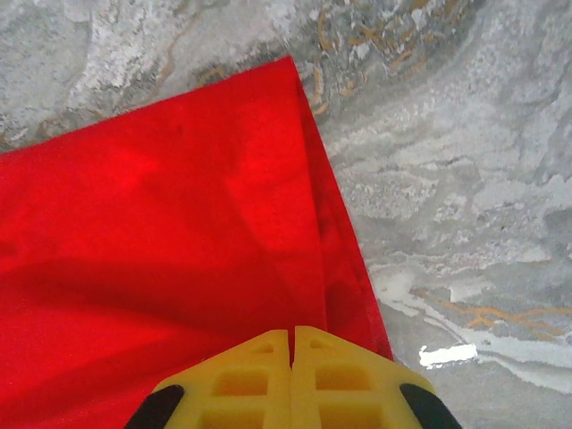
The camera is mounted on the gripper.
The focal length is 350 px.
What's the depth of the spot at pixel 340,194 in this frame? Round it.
0.12 m.
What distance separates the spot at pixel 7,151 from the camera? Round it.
0.15 m.
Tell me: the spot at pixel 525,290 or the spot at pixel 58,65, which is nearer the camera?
The spot at pixel 525,290.
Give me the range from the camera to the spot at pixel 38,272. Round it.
0.14 m.
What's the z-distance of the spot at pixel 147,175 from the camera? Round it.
0.13 m.
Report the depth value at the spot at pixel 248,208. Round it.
0.12 m.
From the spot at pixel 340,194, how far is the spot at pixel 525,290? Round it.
0.07 m.
